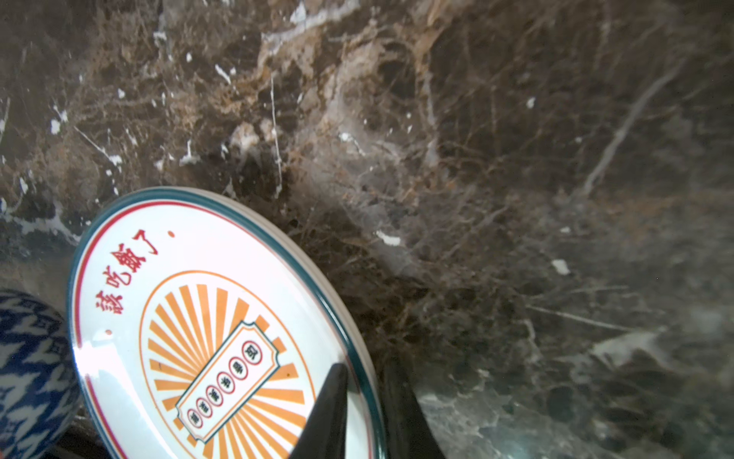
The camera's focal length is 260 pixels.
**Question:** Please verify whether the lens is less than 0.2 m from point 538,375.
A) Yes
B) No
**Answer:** A

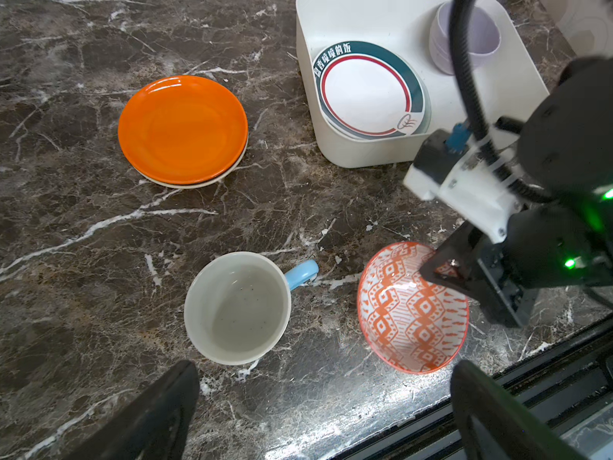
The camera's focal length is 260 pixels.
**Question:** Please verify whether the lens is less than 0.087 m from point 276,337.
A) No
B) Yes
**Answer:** A

